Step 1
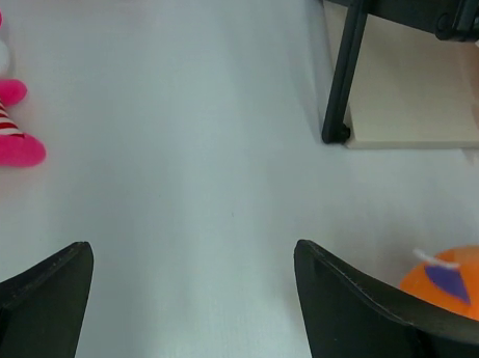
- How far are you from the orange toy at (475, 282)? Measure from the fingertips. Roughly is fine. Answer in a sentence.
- The Euclidean distance from the gripper fingertips to the orange toy at (475, 282) is 26 centimetres.
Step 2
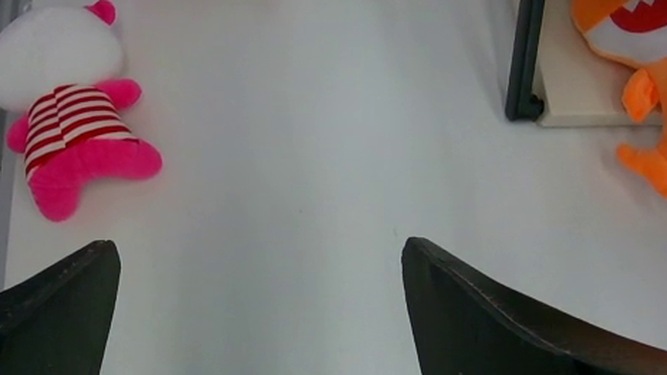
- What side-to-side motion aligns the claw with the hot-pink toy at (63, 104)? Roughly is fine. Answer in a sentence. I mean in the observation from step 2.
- Measured sideways from the fingers, the position of the hot-pink toy at (63, 104) is 17 centimetres left.
